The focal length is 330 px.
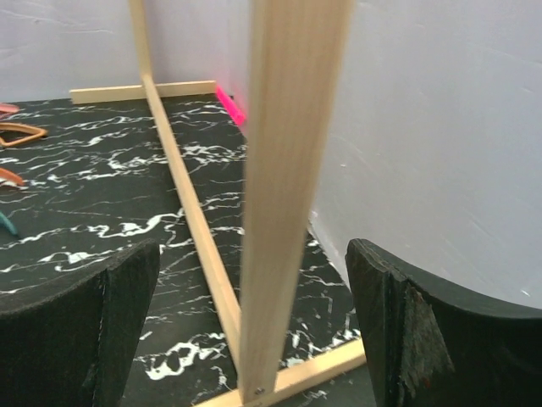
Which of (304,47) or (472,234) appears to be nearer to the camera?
(304,47)

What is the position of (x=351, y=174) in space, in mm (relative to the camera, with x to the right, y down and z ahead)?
(82, -33, 342)

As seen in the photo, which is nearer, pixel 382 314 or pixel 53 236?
pixel 382 314

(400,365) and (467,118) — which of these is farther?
(467,118)

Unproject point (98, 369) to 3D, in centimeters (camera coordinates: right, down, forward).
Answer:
(-4.9, 4.6, 9.3)

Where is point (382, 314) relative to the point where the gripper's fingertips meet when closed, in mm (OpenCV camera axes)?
(43, 17, -45)

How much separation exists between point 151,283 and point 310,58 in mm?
104

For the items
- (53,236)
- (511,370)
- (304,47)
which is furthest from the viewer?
(53,236)

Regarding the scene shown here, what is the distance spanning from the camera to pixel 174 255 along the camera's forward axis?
0.36 m

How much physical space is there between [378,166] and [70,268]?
317mm

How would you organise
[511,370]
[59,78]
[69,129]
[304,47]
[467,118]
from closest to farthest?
[511,370]
[304,47]
[467,118]
[69,129]
[59,78]

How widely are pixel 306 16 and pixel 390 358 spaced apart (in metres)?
0.10

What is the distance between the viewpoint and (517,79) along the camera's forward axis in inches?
7.28

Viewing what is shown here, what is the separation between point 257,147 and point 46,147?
521 millimetres

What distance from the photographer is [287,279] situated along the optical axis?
0.15m

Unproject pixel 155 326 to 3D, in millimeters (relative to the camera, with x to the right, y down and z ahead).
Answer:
(-103, 106, 294)

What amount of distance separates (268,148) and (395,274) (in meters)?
0.05

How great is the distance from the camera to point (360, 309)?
12.8 cm

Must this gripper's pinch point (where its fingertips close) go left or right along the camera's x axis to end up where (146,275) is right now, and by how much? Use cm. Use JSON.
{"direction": "left", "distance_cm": 4.1}

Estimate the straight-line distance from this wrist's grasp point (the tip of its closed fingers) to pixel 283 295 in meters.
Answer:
0.03

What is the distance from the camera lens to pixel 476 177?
0.709 ft

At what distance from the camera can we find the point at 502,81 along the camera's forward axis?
193 mm

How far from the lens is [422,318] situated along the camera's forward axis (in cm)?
7.8

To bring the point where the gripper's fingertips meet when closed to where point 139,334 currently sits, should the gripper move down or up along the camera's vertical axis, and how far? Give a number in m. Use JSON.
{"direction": "down", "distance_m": 0.031}

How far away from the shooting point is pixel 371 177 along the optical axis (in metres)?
0.31

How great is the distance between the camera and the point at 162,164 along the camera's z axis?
0.48m

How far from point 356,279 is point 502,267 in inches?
5.31
